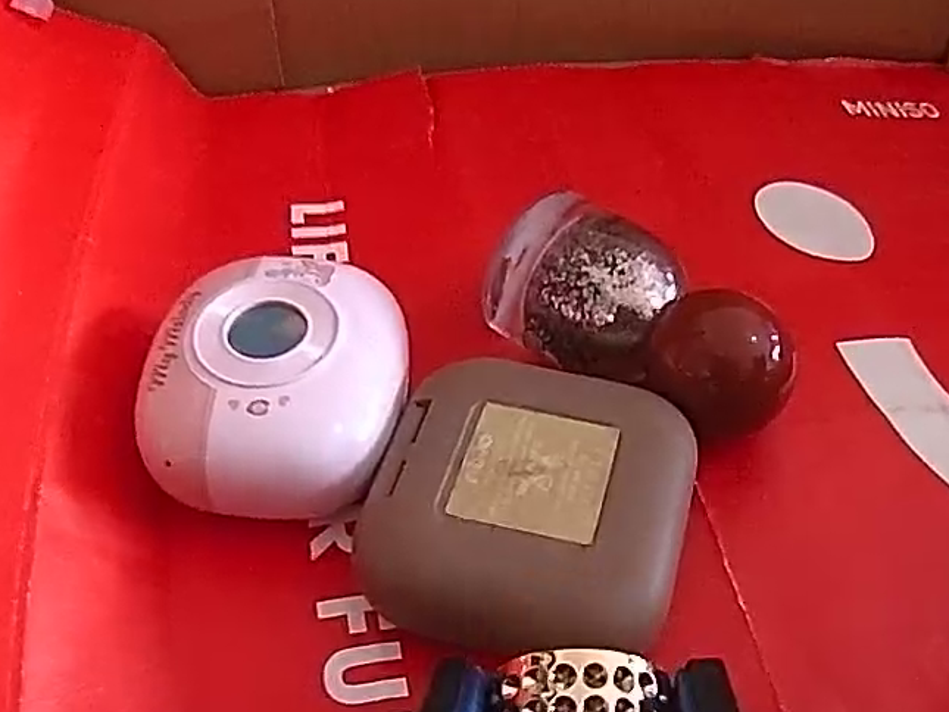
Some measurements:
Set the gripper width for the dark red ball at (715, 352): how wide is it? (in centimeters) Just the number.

2.6

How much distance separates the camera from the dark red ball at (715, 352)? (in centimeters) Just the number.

15.2

